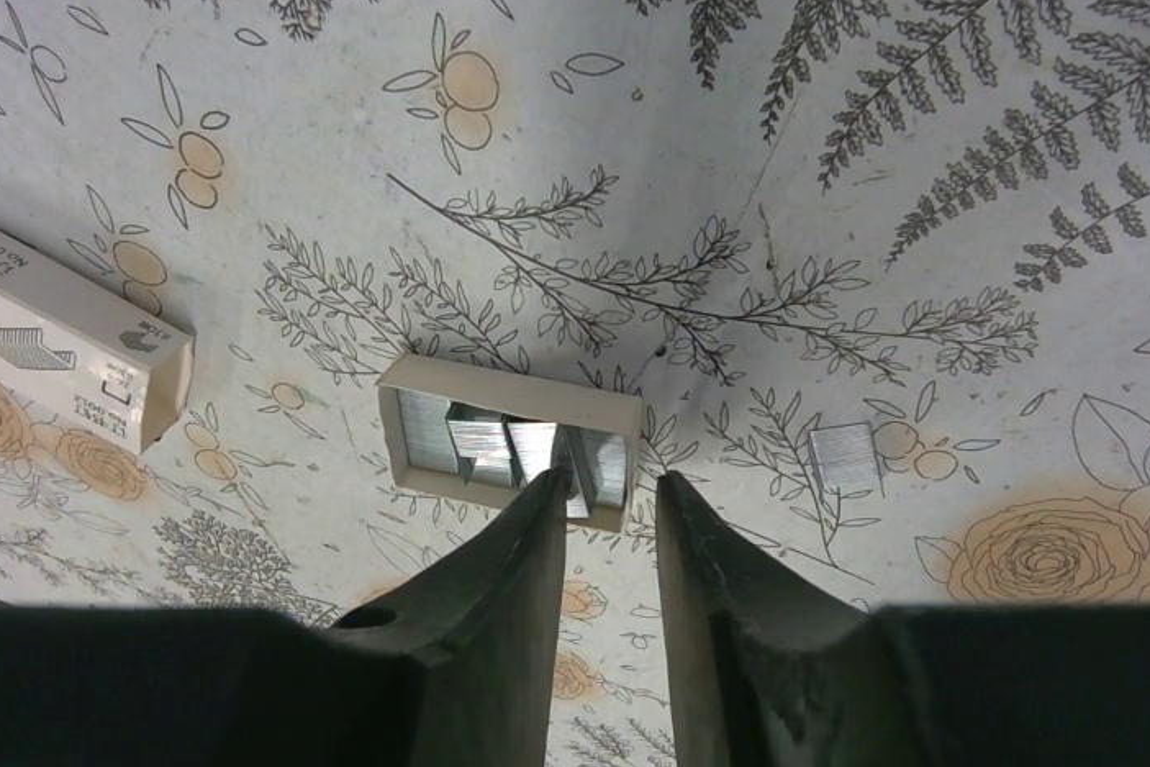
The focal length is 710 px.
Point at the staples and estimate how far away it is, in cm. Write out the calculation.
Position in the image: (846, 456)
Opposite edges: (814, 467), (877, 454)
Apparent size = sqrt((877 - 814)**2 + (467 - 454)**2) = 64 px
Actual size ~ 1.3 cm
Distance = focal length * actual size / apparent size = 710 * 1.3 / 64 = 14.4 cm
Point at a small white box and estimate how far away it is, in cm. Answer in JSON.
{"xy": [43, 346], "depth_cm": 15.8}
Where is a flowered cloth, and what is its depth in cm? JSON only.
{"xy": [960, 141], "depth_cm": 11.0}
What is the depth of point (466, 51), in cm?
11.8
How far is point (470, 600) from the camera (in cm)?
7.9
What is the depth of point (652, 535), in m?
0.175
